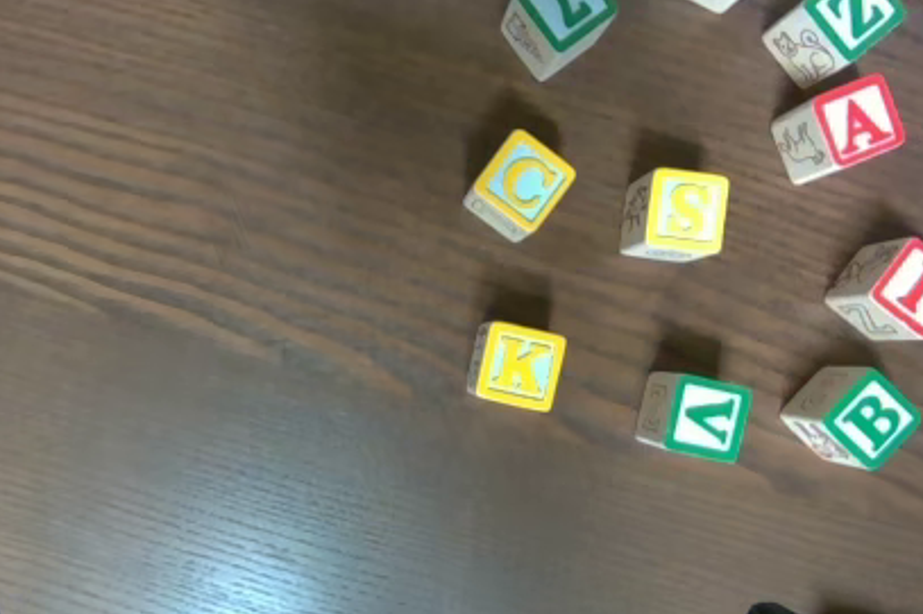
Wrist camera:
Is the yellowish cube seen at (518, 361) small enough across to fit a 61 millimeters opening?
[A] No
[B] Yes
B
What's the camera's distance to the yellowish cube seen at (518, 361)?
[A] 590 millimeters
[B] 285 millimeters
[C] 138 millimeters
B
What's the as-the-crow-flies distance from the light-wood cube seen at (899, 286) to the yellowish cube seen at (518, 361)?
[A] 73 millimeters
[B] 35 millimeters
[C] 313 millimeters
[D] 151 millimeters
D
